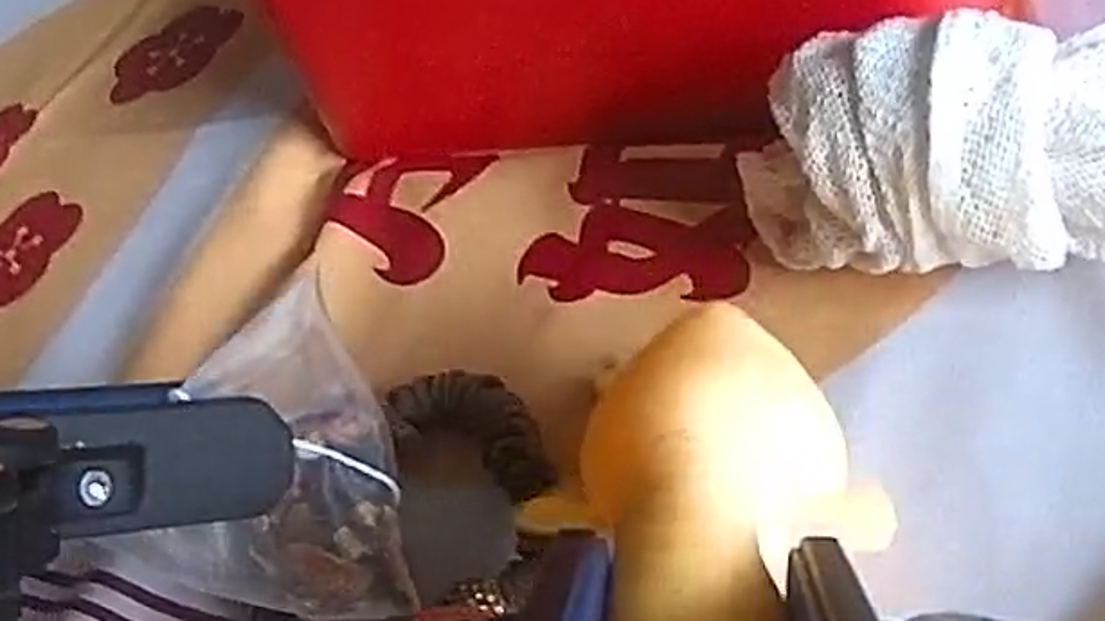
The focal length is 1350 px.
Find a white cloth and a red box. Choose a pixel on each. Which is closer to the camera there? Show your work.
White cloth: pixel (956, 139), depth ≈ 22.7 cm
Red box: pixel (636, 17), depth ≈ 29.2 cm
Comparison: 22.7 < 29.2
Answer: white cloth
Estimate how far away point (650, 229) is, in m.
0.296
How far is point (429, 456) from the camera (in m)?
0.262
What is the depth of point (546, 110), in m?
0.319
